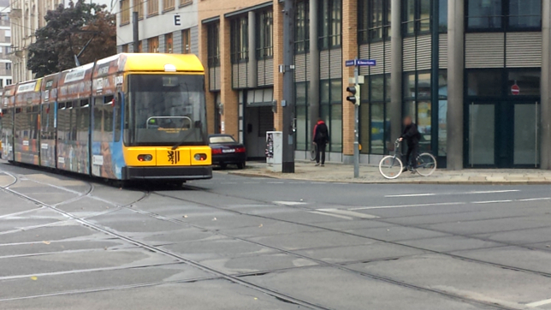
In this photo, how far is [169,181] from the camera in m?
23.4

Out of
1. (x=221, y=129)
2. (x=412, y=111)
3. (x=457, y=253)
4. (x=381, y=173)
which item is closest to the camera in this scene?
(x=457, y=253)

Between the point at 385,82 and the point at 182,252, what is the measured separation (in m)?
22.1

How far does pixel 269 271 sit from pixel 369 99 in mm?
24164

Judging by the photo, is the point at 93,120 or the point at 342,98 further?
the point at 342,98

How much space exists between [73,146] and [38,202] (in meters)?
7.51

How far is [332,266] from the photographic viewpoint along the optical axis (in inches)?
394

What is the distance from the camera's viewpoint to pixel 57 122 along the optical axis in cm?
2772

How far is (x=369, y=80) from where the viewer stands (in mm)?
33293

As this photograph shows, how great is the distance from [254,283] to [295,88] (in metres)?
30.1

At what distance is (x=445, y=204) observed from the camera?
58.0ft

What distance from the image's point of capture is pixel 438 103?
29.4 metres

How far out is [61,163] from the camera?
27.5m

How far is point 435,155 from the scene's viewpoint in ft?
97.0

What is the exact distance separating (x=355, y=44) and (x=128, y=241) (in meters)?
23.0

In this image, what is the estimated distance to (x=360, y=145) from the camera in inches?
1310

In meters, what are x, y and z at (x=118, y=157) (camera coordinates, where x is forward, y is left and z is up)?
(21.55, 3.88, -0.05)

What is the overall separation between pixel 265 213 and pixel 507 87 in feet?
50.8

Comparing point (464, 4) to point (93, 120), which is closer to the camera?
point (93, 120)

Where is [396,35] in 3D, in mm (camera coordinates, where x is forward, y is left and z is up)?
(31148, -4290, 4230)

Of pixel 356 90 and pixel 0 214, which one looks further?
pixel 356 90

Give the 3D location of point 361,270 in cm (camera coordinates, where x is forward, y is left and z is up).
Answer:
(977, -96, -128)

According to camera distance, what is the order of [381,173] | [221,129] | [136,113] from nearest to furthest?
[136,113] → [381,173] → [221,129]
